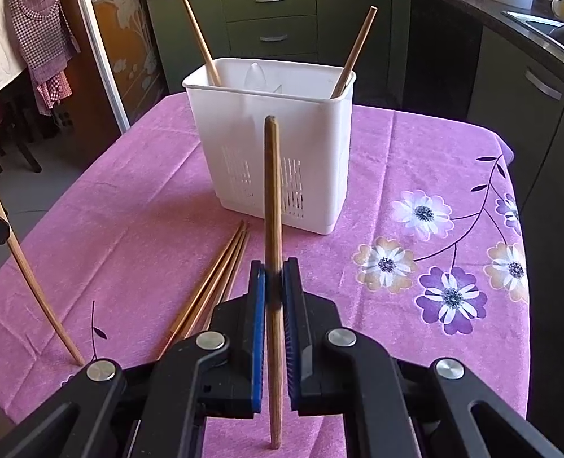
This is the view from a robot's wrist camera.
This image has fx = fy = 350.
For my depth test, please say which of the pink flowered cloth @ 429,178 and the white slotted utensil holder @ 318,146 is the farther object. The pink flowered cloth.
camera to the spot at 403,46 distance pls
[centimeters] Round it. About 145 centimeters.
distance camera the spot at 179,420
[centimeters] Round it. About 6 centimeters.
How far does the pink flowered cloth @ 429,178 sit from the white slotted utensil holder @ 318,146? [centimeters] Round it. About 20 centimeters.
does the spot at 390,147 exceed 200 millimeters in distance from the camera Yep.
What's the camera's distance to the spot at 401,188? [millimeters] About 391 millimeters.
